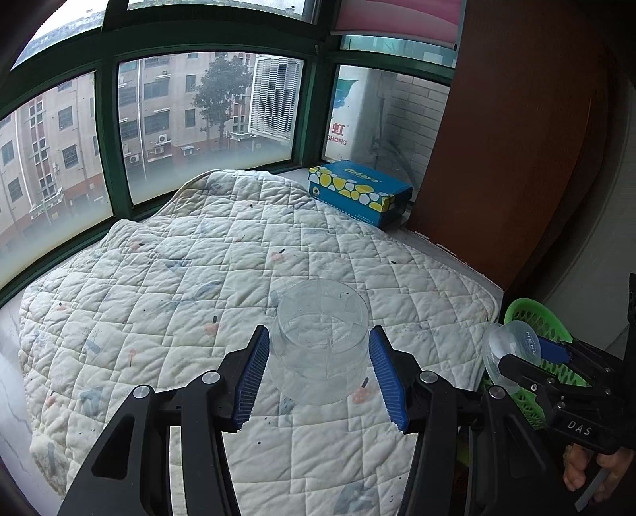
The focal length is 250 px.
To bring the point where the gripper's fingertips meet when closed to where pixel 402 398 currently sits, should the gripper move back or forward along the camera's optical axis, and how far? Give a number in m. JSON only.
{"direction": "back", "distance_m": 0.059}

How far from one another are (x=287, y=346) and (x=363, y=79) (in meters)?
1.051

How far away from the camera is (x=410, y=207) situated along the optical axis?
639 millimetres

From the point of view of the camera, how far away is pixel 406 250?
498 mm

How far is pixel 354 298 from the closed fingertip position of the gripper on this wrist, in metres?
0.028

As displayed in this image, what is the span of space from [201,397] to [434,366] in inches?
12.80

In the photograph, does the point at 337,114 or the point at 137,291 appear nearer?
the point at 137,291

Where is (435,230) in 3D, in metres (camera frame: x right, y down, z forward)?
(0.279, -0.095, 0.528)

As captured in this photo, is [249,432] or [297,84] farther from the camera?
[297,84]

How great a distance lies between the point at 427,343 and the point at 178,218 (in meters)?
0.555

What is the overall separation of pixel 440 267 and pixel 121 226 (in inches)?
27.36

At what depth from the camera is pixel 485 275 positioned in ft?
1.561

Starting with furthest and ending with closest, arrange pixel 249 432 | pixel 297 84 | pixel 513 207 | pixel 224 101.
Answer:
1. pixel 297 84
2. pixel 224 101
3. pixel 513 207
4. pixel 249 432

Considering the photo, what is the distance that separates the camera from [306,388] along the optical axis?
0.131m

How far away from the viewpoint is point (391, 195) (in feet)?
1.681

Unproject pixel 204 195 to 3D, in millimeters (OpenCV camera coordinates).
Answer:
(-279, -186, 542)

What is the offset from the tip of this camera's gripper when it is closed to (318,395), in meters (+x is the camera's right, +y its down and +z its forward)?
(0.001, 0.039, 0.002)

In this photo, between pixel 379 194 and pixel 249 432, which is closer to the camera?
pixel 249 432

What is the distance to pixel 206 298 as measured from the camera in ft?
1.127

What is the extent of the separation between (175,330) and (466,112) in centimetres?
64.2

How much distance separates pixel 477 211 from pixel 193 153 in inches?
28.10

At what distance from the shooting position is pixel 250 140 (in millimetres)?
660

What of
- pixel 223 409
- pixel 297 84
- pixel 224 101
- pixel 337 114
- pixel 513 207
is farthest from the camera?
pixel 337 114

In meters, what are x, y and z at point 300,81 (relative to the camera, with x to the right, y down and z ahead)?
(-0.054, -0.619, 0.624)

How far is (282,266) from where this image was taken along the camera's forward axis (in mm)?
415

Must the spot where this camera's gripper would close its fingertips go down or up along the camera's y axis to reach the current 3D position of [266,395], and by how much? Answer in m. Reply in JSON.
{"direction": "down", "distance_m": 0.110}

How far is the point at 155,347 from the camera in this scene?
0.872 ft
